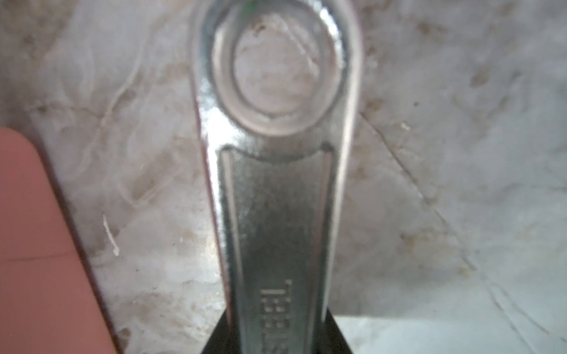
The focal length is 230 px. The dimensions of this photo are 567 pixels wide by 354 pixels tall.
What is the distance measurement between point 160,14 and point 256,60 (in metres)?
0.032

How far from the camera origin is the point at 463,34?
0.065 m

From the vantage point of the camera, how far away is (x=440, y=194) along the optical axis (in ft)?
0.255

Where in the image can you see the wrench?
(274,201)

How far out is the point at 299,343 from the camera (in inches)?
2.67

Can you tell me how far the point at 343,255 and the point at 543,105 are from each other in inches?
2.85

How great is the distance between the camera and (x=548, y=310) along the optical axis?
0.086 metres

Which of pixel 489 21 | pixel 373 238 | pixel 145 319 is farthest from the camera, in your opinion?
pixel 145 319

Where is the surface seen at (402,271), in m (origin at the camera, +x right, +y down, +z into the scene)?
(0.044, 0.033, 0.088)

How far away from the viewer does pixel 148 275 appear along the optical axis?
3.94 inches

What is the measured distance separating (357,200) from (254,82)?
50 millimetres

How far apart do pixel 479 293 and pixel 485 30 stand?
3.22 inches

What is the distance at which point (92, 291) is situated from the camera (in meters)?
0.104

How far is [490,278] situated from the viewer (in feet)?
0.277

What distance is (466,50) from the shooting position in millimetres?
66

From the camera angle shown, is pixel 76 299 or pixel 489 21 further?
pixel 76 299

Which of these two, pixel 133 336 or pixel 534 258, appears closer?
pixel 534 258

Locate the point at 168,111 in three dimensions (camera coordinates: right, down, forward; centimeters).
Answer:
(-4.0, -2.1, 7.8)
